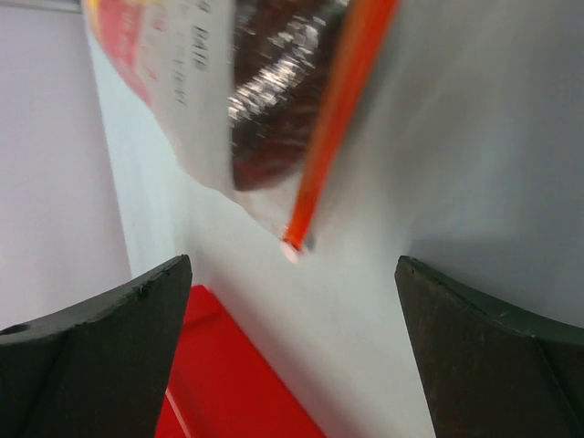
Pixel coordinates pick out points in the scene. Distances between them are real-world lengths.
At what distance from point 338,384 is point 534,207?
159 millimetres

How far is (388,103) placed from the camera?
0.473 ft

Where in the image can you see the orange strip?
[338, 119]

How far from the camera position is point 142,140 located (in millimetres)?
448

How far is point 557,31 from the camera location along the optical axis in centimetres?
9.5

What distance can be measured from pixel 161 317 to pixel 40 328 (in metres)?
0.043

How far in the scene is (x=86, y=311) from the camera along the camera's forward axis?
8.7 centimetres

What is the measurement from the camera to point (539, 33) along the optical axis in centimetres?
9.8

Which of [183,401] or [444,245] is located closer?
[444,245]

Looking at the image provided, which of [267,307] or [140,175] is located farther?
[140,175]

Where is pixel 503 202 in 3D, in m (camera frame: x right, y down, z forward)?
(0.068, -0.007, 0.117)

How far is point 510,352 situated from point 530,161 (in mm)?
65

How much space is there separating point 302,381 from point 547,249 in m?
0.193

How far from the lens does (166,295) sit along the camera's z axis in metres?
0.120

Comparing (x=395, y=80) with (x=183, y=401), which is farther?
(x=183, y=401)

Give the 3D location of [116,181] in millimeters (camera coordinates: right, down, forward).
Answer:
(-326, -74, 643)

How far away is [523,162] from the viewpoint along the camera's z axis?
10.9 cm

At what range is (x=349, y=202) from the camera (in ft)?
0.580
